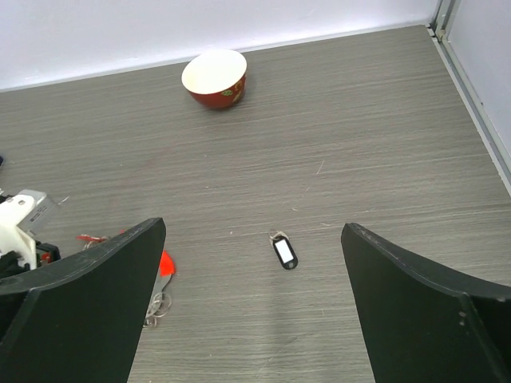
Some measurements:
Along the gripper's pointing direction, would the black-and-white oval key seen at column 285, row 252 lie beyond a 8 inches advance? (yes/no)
no
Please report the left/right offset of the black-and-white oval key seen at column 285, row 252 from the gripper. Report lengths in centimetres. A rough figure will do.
right: 4 centimetres
